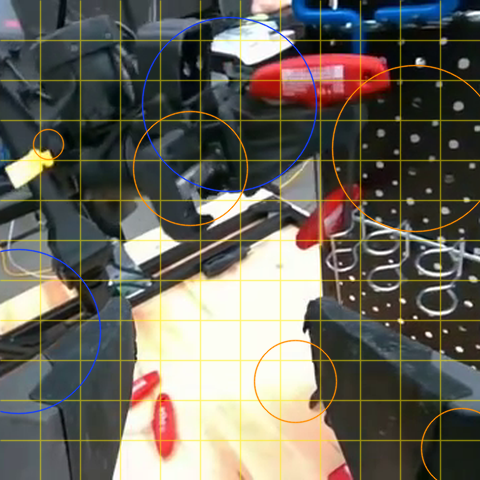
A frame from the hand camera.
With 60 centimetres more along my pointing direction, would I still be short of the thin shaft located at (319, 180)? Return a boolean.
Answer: False
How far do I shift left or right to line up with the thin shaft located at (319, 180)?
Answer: 10.9 centimetres right
